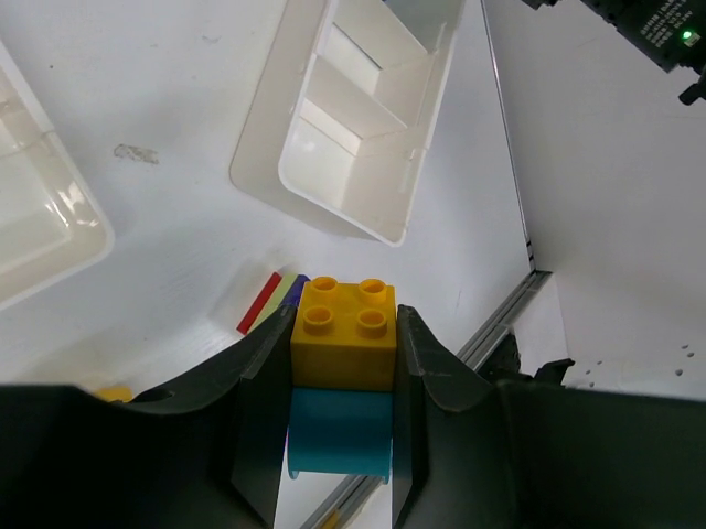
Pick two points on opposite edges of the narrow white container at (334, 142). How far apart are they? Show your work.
True span ≈ 15.9 cm
Edge pixels: (262, 79), (433, 126)
Span in the image = sqrt((433 - 262)^2 + (126 - 79)^2) = 177 px
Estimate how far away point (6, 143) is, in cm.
26.0
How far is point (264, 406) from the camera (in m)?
0.100
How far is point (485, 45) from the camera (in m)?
0.639
